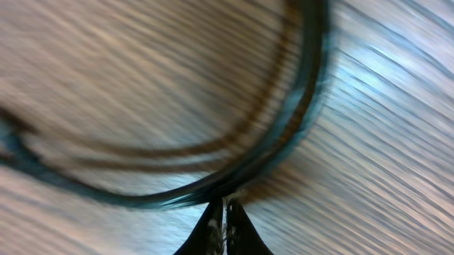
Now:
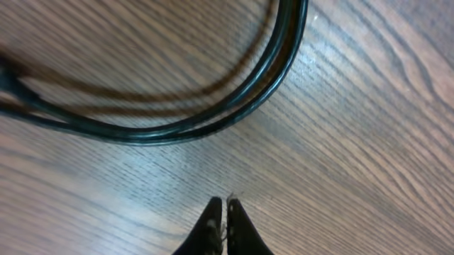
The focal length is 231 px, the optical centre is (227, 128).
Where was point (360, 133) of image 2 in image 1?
[434, 166]
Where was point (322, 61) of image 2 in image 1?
[361, 70]
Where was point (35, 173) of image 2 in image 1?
[41, 220]
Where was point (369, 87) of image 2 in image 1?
[440, 99]
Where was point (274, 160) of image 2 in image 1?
[308, 206]
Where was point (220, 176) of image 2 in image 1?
hidden
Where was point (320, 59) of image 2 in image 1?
[359, 68]
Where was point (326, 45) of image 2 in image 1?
[365, 48]
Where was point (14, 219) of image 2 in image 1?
out of view
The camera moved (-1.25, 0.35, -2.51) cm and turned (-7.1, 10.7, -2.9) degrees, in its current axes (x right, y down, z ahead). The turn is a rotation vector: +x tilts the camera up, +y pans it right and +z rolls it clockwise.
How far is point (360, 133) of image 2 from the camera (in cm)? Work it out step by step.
Same point in image 1: (434, 166)
Lens distortion: small
With the camera's turn undone = (434, 166) rotated by (7.1, -10.7, 2.9) degrees = (363, 142)
Shift in y = 142 − 133 = 9 px, too small to triangulate
Depth ≈ 12.3 cm
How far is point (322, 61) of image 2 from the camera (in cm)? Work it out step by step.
Same point in image 1: (361, 70)
Lens distortion: small
With the camera's turn undone = (361, 70) rotated by (7.1, -10.7, 2.9) degrees = (315, 50)
Shift in y = 50 − 61 = -11 px
Pixels from centre = 50 − 128 = -78 px
Depth = (focal length × move down − pixels from centre × move ahead) ÷ shift = (231 × 0.35 − (-78) × (-2.51)) ÷ (-11) = (80.85 − 195.78) ÷ (-11) = -114.93 ÷ (-11) = 10.4 cm
